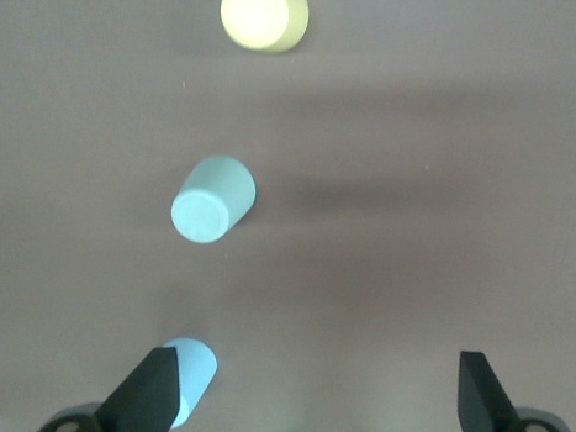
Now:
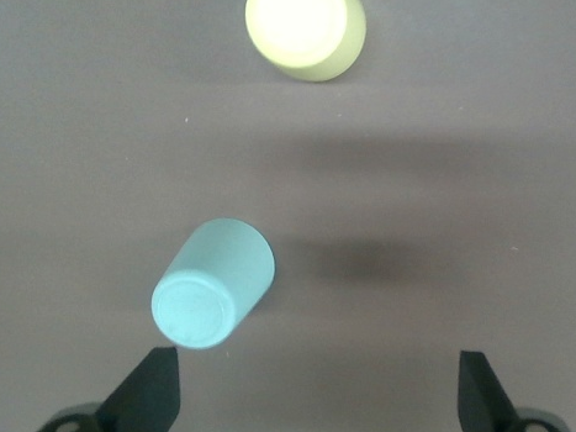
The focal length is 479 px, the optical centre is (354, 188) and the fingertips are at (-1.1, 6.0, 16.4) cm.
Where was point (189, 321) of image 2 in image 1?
[198, 223]
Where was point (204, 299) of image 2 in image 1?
[208, 209]
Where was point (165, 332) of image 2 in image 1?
[181, 231]
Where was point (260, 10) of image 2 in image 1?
[231, 8]
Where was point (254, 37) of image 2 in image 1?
[227, 26]
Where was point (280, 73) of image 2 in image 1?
[248, 50]
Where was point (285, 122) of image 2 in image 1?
[256, 83]
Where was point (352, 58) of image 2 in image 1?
[299, 36]
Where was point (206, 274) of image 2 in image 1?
[209, 192]
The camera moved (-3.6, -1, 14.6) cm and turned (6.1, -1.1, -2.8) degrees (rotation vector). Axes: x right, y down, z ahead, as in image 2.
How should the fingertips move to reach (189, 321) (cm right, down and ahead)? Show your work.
Same point in image 1: (198, 223)
Lens distortion: small
Corrected for the turn = (198, 223) rotated by (-6.1, 1.1, 2.8) degrees = (203, 267)
Disparity in y = 267 − 321 = -54 px
Pixels from centre = 267 − 188 = 79 px
Depth = (focal length × move down − pixels from centre × move ahead) / disparity = (479 × (-1) − 79 × 14.6) / (-54) = (-479 − 1153.4) / (-54) = -1632.4 / (-54) = 30.2 cm
Right of the camera ≈ -10.5 cm
Down from the camera ≈ 8.5 cm
Offset = (right, down, depth) − fingertips = (-10.5, 8.5, 30.2) − (-1.1, 6.0, 16.4) = (-9.4, 2.5, 13.8) cm
Is that point where the fingertips would close? no
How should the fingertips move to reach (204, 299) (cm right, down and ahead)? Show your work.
Same point in image 1: (208, 209)
Lens distortion: small
Corrected for the turn = (208, 209) rotated by (-6.1, 1.1, 2.8) degrees = (215, 253)
Disparity in y = 253 − 299 = -46 px
Pixels from centre = 253 − 188 = 65 px
Depth = (focal length × move down − pixels from centre × move ahead) / disparity = (479 × (-1) − 65 × 14.6) / (-46) = (-479 − 949) / (-46) = -1428 / (-46) = 31.0 cm
Right of the camera = (x − centre x) × depth / focal length = (204 − 354) × 31.0 / 479 = -9.7 cm
Down from the camera = (y − centre y) × depth / focal length = (299 − 188) × 31.0 / 479 = 7.2 cm
Offset = (right, down, depth) − fingertips = (-9.7, 7.2, 31.0) − (-1.1, 6.0, 16.4) = (-8.6, 1.2, 14.6) cm
Is that point where the fingertips would close? no
